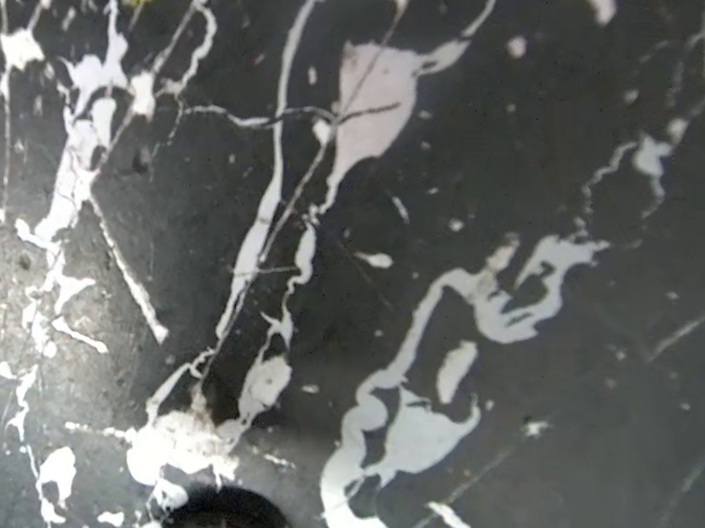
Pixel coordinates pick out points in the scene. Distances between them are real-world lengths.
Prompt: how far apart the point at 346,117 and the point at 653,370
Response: In the real scene, the point at 346,117 and the point at 653,370 are separated by 0.072 meters, point to point.

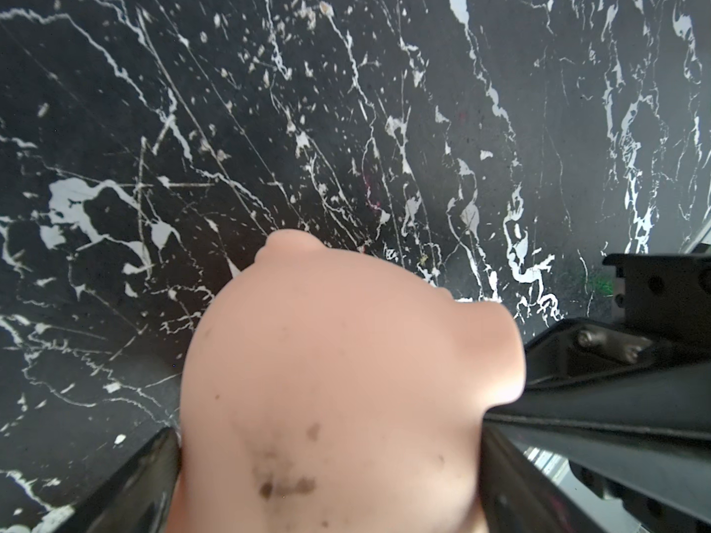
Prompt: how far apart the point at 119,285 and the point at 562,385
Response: In the real scene, the point at 119,285 and the point at 562,385 are separated by 0.159 meters, point to point.

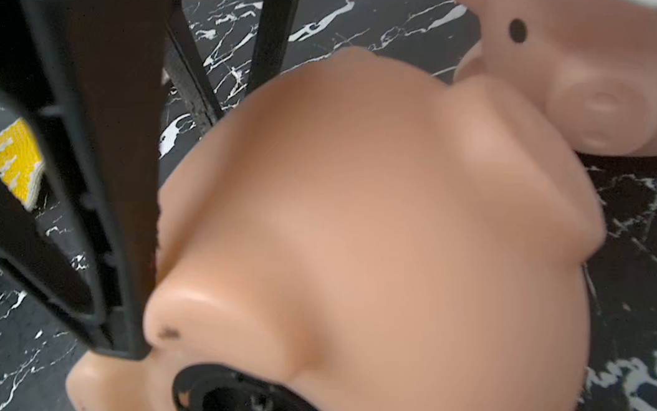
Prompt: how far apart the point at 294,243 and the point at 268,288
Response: In the real scene, the point at 294,243 and the point at 268,288 are separated by 0.010 meters, point to point.

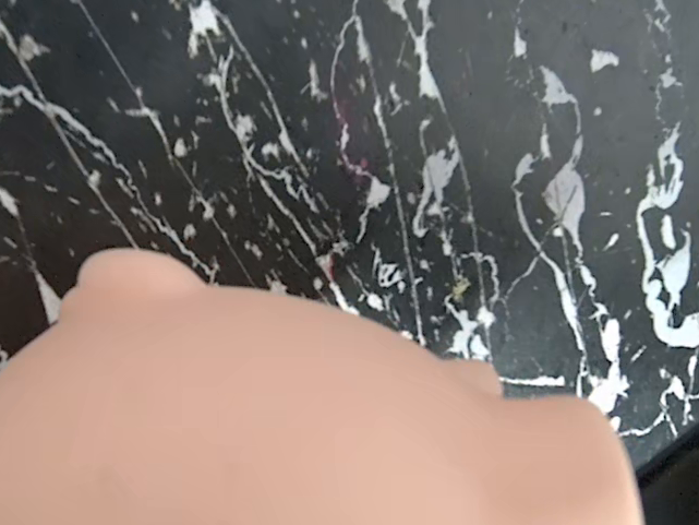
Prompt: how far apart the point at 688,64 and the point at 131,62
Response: In the real scene, the point at 688,64 and the point at 131,62 are separated by 0.168 meters, point to point.

